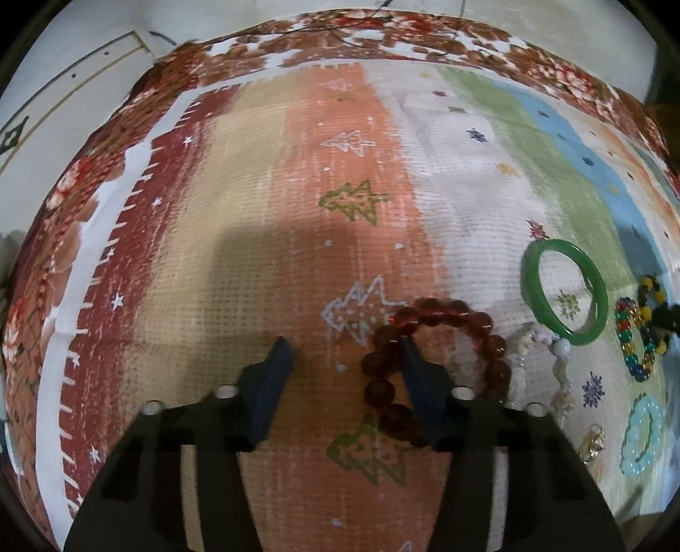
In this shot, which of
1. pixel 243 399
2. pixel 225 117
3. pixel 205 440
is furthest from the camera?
pixel 225 117

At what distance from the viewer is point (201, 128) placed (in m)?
0.228

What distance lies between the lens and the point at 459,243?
0.140 m

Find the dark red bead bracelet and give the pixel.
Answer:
[437,361]

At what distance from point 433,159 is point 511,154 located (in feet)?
0.310

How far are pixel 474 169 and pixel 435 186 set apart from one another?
48 mm

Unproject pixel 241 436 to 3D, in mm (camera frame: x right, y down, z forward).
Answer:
(-30, 45, 61)

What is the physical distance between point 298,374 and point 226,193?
0.449 ft

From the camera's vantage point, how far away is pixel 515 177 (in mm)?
172

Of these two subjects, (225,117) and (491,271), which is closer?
(491,271)

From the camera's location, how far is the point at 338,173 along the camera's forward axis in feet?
0.558

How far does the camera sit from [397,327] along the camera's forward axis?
116 millimetres

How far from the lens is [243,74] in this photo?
325 millimetres

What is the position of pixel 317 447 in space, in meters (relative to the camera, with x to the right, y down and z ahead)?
(-0.011, 0.070, 0.093)

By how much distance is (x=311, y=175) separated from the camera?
0.558 ft

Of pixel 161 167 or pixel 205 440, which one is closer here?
pixel 205 440

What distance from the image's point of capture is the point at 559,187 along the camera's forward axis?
0.171 m

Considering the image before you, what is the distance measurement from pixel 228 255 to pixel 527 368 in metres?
0.176
